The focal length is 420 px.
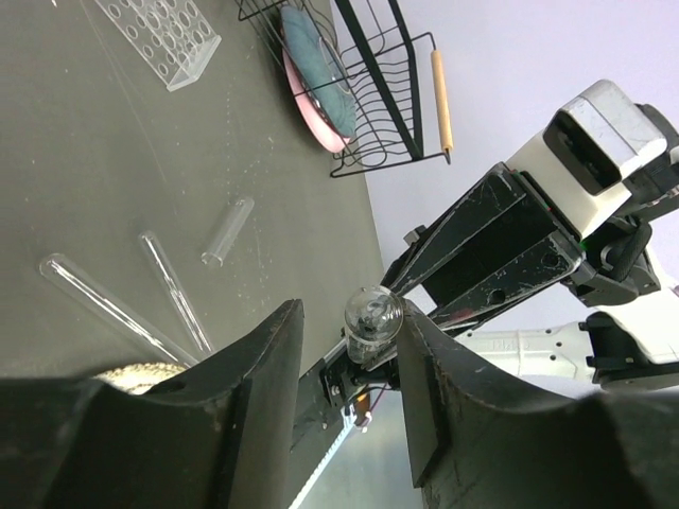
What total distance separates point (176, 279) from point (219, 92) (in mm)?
226

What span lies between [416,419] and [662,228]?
30.32 inches

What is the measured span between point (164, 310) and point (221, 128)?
8.53 inches

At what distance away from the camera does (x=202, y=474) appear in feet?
0.191

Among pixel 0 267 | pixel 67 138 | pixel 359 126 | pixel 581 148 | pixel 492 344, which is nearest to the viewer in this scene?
pixel 581 148

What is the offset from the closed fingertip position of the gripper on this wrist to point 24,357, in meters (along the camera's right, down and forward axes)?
(-0.204, 0.046, 0.110)

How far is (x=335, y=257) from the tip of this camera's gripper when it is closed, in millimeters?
533

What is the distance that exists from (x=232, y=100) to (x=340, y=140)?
195mm

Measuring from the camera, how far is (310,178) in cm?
64.0

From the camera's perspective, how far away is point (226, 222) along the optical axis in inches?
17.74

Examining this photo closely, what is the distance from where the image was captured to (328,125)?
23.74 inches

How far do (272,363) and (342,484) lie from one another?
0.586m

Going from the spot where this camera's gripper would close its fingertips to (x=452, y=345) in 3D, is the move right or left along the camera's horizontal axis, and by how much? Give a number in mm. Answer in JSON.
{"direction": "right", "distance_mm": 24}

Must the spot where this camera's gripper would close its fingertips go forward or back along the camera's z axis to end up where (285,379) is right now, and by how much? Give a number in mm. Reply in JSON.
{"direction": "back", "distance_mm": 41}

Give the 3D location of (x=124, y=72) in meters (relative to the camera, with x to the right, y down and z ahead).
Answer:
(-0.192, -0.159, 0.357)

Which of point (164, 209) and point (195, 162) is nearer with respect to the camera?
point (164, 209)

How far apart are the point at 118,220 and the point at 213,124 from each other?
0.172 meters

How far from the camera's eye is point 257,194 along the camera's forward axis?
1.669 ft

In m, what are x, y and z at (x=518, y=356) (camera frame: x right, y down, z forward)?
(0.225, 0.132, 0.536)

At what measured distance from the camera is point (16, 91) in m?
0.277

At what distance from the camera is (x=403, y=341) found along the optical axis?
0.116 meters

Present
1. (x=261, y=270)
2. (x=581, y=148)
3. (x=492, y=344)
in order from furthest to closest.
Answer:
1. (x=492, y=344)
2. (x=261, y=270)
3. (x=581, y=148)

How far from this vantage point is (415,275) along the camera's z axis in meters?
0.231

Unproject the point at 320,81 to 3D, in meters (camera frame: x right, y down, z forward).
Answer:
(-0.033, -0.241, 0.571)

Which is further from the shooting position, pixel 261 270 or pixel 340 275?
pixel 340 275

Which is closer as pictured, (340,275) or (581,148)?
(581,148)

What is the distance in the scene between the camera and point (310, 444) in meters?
0.528
